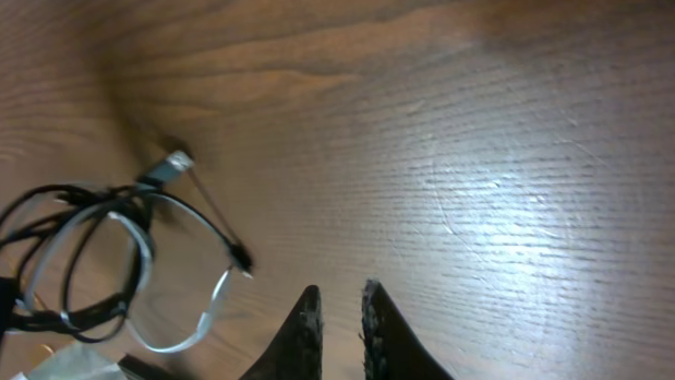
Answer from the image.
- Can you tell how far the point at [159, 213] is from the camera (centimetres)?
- 31.5 cm
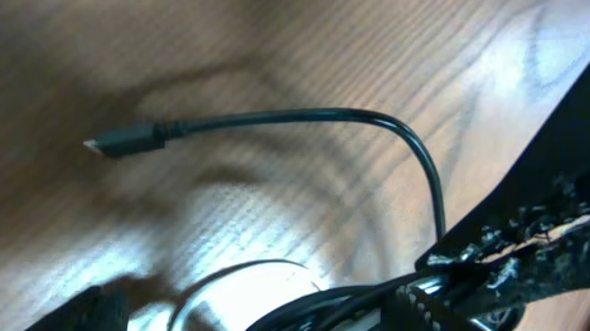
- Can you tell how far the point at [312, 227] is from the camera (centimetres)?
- 18.7 cm
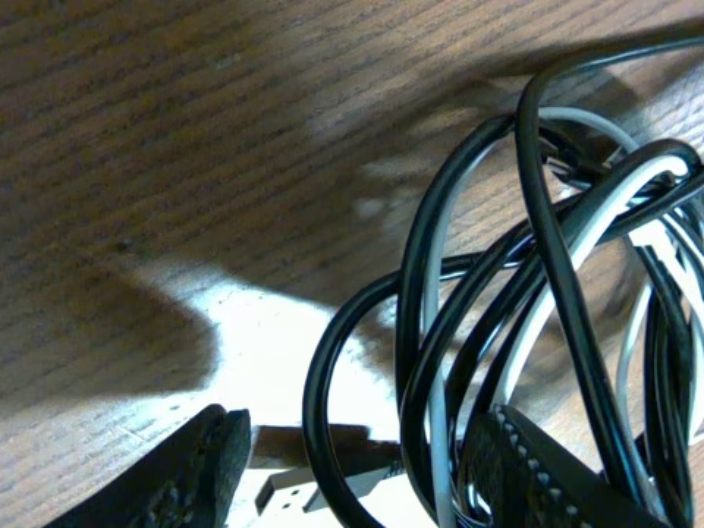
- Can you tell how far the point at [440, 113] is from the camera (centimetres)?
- 10.3 cm
